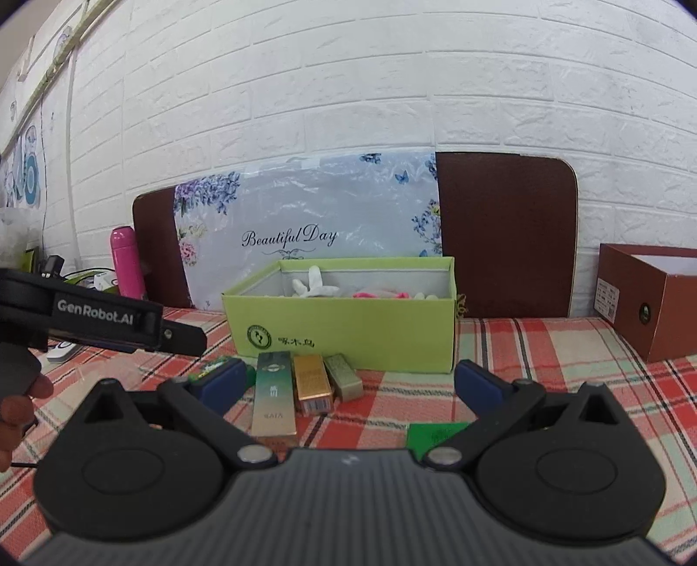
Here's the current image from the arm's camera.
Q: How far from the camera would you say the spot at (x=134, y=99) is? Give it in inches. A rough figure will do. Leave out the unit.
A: 22
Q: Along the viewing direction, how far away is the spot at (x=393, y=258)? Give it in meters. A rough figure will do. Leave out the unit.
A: 0.46
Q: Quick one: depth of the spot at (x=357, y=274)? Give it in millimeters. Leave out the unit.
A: 487
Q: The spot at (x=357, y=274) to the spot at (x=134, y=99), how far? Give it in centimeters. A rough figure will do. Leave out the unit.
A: 67
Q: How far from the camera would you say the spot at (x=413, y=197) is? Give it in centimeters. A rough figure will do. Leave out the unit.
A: 44
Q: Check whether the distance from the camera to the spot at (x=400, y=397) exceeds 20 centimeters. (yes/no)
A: yes
